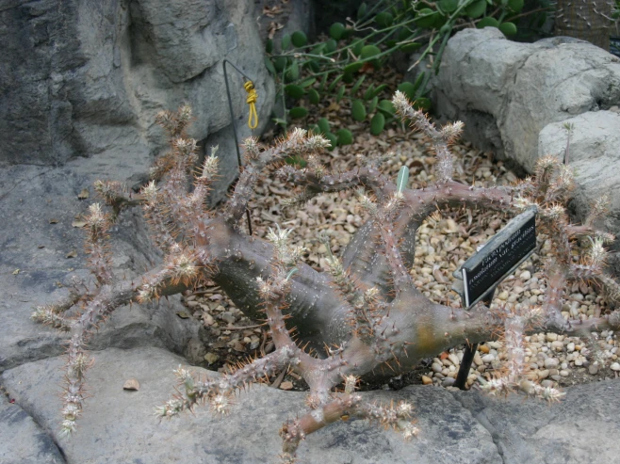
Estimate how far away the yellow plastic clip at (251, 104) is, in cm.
283.0
